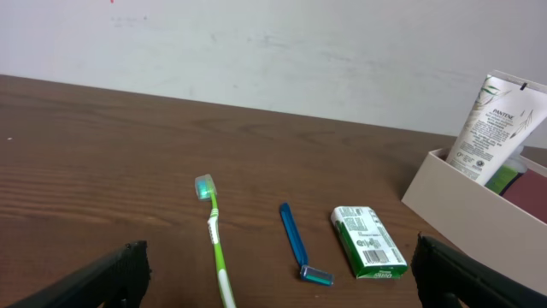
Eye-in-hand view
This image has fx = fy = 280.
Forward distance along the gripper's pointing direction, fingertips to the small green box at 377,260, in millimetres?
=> Estimated 138 millimetres.
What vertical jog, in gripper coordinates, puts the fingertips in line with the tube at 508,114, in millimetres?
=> The up/down move of the end effector in its own frame that lines it up with the tube at 508,114 is 22 millimetres down.
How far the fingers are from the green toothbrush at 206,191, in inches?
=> The fingertips are 10.3 inches from the green toothbrush at 206,191.
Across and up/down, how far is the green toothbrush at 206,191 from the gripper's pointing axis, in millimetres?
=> In the tool frame, pointing the fingers straight at the green toothbrush at 206,191 calls for a shift of 85 millimetres left and 119 millimetres down.
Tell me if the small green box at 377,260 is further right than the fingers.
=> Yes
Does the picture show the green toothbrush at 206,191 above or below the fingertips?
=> In the picture, the green toothbrush at 206,191 is above the fingertips.
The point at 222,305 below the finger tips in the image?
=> Yes.
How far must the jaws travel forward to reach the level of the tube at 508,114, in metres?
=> 0.225 metres.
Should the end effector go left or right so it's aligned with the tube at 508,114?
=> For the tube at 508,114, it's right.
